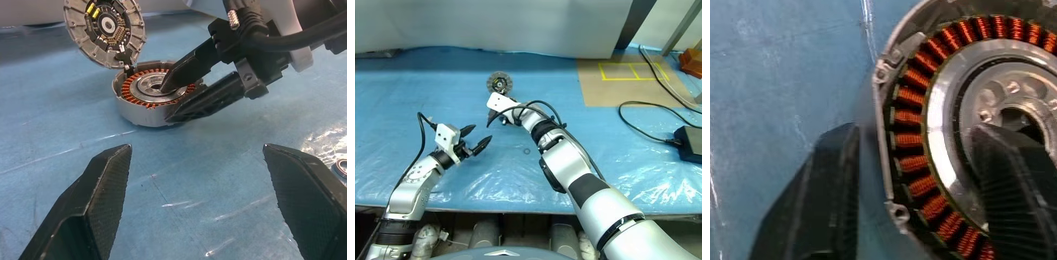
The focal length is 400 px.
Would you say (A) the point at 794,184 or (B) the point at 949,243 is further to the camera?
(B) the point at 949,243

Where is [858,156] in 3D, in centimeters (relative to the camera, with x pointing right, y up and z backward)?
(-0.5, -0.6, -8.7)

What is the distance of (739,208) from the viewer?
0.111 meters

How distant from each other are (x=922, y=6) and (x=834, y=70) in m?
0.036

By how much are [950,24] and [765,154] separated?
68 mm

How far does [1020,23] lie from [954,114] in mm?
40

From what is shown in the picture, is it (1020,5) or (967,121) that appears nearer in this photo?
(967,121)

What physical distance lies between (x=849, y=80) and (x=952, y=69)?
38 millimetres

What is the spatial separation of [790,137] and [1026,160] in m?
0.071

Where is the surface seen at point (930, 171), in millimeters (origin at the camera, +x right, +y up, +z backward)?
(12, -11, -104)

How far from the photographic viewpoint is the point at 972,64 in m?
0.111

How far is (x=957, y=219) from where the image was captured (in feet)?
0.335

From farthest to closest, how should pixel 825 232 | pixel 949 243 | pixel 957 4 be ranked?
pixel 957 4, pixel 949 243, pixel 825 232

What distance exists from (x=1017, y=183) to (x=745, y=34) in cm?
9.3

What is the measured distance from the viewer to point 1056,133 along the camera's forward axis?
11.5 centimetres

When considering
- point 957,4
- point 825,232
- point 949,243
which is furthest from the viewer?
point 957,4

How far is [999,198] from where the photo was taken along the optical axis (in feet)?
0.278

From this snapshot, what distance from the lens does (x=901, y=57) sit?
11.2cm

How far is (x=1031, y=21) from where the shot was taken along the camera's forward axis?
12.8 centimetres

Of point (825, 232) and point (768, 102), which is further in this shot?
point (768, 102)

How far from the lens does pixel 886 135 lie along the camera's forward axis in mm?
106

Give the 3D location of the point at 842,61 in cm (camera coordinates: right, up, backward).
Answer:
(-1.4, 2.4, -13.4)

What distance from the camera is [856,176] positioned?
0.084 meters
